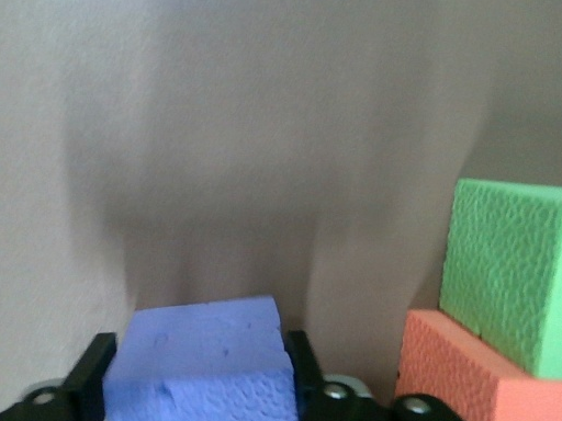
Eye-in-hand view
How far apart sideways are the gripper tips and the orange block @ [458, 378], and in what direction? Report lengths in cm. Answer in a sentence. The side offset from the fingertips to the orange block @ [458, 378] works out to 10cm to the right.
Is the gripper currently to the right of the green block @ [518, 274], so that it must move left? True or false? false
